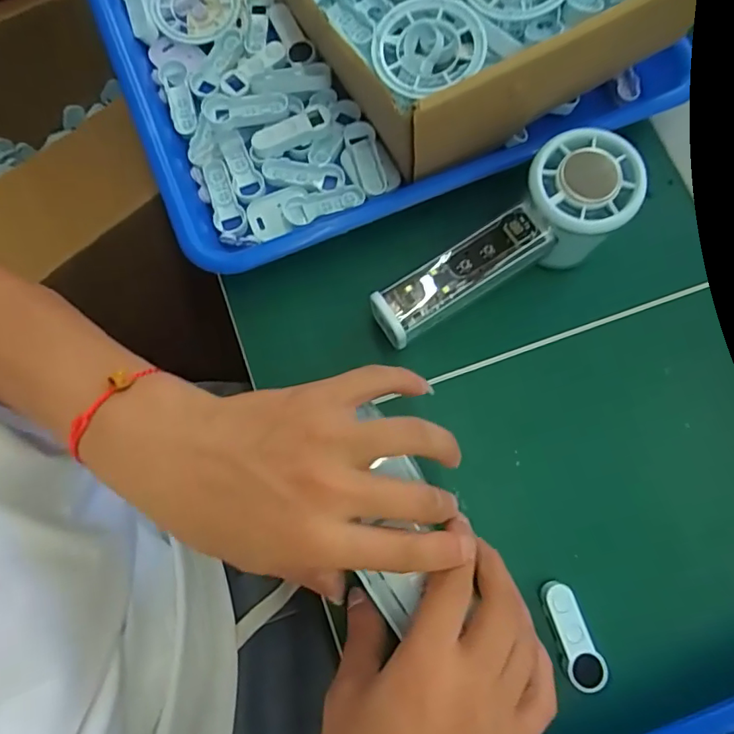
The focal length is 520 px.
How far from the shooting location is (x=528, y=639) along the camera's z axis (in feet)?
0.746

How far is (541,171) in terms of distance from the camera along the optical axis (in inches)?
10.50

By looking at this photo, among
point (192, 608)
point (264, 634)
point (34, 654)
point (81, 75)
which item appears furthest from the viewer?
point (81, 75)

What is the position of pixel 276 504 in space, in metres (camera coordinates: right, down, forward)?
(-0.035, 0.053, 0.199)

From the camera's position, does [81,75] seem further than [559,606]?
Yes

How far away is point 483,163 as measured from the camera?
11.67 inches

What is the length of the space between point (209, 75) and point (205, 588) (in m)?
0.323

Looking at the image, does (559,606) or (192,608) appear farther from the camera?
(192,608)

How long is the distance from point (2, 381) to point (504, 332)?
0.263 meters

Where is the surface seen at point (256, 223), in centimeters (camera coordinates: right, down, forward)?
(-6.7, -8.7, 31.6)

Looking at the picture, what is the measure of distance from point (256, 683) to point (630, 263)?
0.355m

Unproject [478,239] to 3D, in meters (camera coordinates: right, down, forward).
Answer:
(0.059, -0.068, 0.276)

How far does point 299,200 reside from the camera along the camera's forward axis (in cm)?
31.1

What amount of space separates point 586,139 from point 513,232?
5.9 centimetres

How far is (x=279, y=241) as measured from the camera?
29.1 cm

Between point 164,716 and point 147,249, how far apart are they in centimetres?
39.8

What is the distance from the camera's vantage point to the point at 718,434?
29.6cm

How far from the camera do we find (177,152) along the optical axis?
324 millimetres

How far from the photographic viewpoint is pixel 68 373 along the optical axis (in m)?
0.227

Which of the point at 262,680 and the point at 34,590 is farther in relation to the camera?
the point at 262,680

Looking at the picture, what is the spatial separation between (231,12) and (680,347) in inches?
13.97

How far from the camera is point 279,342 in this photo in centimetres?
31.9

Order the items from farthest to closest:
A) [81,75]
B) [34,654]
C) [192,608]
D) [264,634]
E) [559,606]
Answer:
[81,75] > [264,634] > [192,608] > [559,606] > [34,654]
